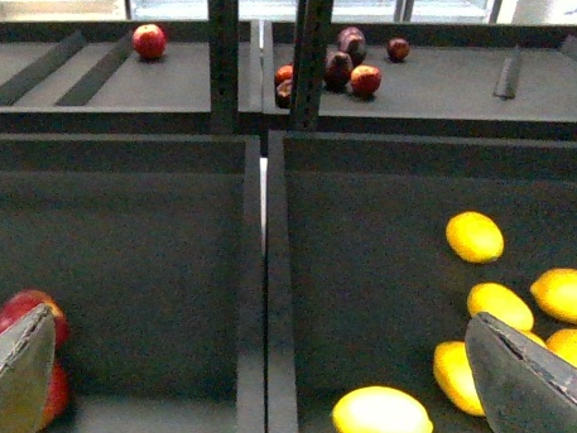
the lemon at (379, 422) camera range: 17.8 inches
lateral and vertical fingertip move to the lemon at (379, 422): 5.4 inches to the right; 12.5 inches down
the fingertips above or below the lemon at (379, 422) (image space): above
